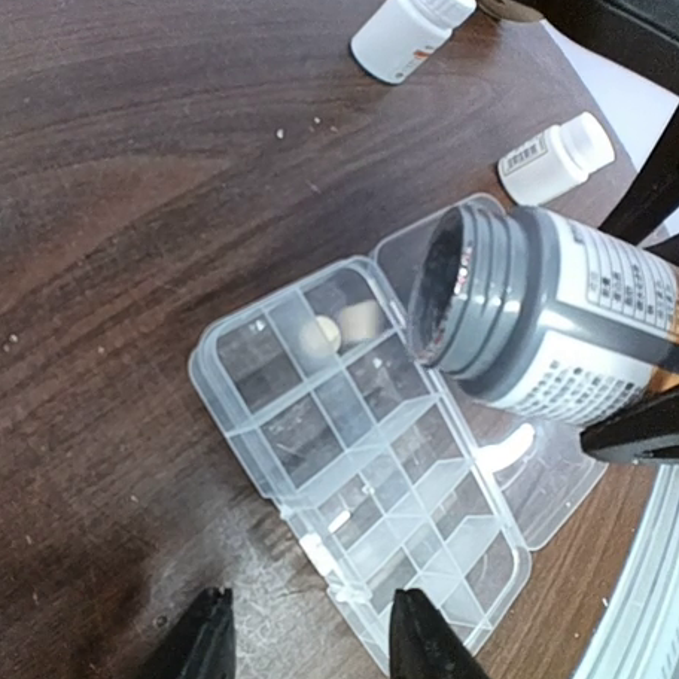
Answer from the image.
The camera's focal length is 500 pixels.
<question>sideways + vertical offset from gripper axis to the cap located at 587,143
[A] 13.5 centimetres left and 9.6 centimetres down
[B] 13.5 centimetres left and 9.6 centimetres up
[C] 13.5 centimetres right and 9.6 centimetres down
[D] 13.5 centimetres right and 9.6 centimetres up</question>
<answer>D</answer>
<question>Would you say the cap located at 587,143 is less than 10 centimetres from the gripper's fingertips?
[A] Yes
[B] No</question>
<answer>B</answer>
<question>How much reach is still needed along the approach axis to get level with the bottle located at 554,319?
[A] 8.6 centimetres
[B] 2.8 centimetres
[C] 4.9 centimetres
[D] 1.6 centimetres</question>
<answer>B</answer>
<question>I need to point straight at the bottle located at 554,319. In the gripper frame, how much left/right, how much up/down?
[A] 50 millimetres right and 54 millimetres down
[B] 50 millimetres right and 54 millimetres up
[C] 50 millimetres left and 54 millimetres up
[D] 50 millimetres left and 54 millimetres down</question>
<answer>B</answer>
